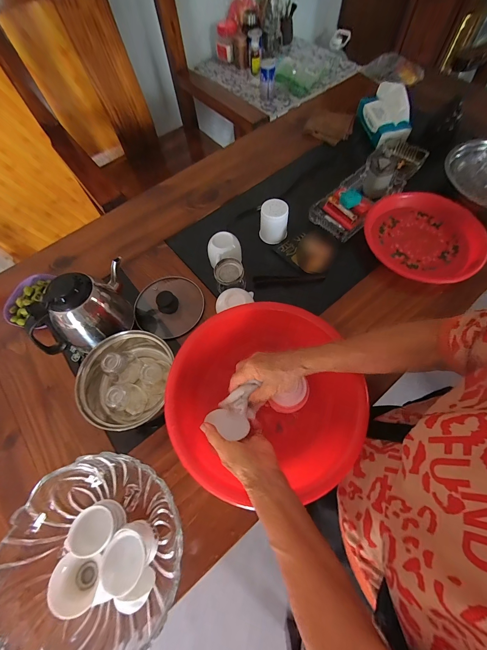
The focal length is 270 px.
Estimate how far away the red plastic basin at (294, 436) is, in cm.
45.6
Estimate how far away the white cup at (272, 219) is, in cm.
65.2
